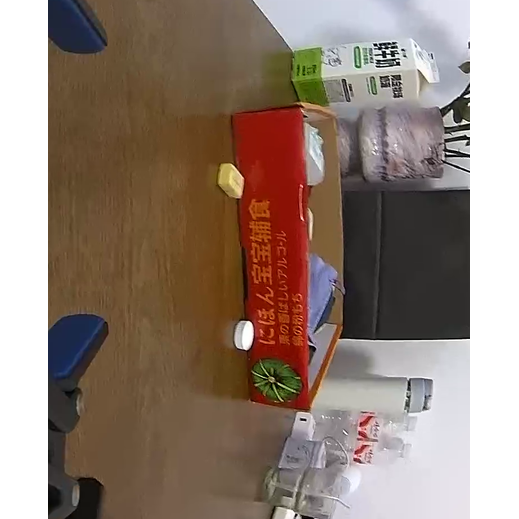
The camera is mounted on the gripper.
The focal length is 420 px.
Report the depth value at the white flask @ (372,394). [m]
0.668
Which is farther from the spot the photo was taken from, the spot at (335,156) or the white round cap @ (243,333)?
spot at (335,156)
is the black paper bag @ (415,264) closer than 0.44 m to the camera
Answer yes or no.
No
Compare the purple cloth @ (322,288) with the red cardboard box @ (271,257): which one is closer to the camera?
red cardboard box
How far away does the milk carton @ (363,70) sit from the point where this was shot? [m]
0.566
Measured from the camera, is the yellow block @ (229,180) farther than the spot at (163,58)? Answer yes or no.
Yes
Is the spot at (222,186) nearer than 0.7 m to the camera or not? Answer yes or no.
Yes
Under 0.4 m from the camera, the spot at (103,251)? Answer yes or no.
Yes
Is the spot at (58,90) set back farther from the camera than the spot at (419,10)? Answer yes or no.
No
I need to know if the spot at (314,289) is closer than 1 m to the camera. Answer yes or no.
Yes
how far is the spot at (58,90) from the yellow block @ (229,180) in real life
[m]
0.197
